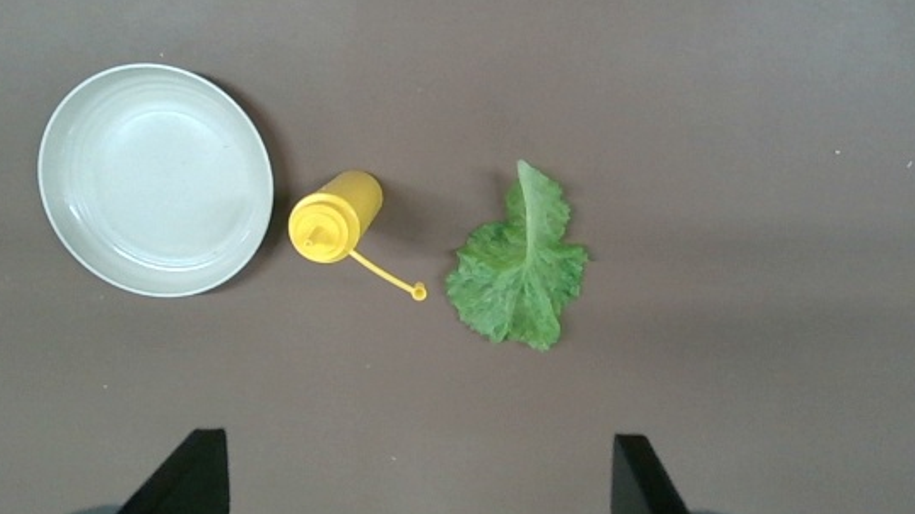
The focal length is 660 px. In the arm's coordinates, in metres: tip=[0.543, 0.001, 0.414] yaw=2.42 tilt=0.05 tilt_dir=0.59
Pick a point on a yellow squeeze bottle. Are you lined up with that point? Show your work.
Yellow squeeze bottle: pixel (331, 219)
Spot straight below the gripper: (458, 198)
Error right in the image: about -0.078 m
Error up in the image: about 0.010 m, after correcting for the viewing angle (in raw pixels, the point is below the landing spot)
Image right, in the arm's axes = (cos(yaw), sin(yaw)) = (cos(2.42), sin(2.42)) = (-0.751, 0.661)
Image up, in the arm's axes = (-sin(yaw), cos(yaw)) = (-0.661, -0.751)
Move = error right * image right + error up * image up = -0.078 * (-0.751, 0.661) + 0.010 * (-0.661, -0.751) = (0.052, -0.059) m
Target = tip + move = (0.543, 0.001) + (0.052, -0.059) = (0.595, -0.058) m
Distance to move = sqrt(0.052^2 + (-0.059)^2) = 0.079 m
Lined up (within 0.02 m)? 0.079 >= 0.02, so no
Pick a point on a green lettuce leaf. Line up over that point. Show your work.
Green lettuce leaf: pixel (511, 284)
Spot straight below the gripper: (458, 198)
Error right in the image: about 0.046 m
Error up in the image: about -0.073 m
Image right, in the arm's axes = (cos(yaw), sin(yaw)) = (cos(2.42), sin(2.42)) = (-0.751, 0.661)
Image up, in the arm's axes = (-sin(yaw), cos(yaw)) = (-0.661, -0.751)
Move = error right * image right + error up * image up = 0.046 * (-0.751, 0.661) + (-0.073) * (-0.661, -0.751) = (0.014, 0.085) m
Target = tip + move = (0.543, 0.001) + (0.014, 0.085) = (0.557, 0.086) m
Distance to move = sqrt(0.014^2 + 0.085^2) = 0.086 m
Lined up to begin with (within 0.02 m)? 0.086 >= 0.02, so no
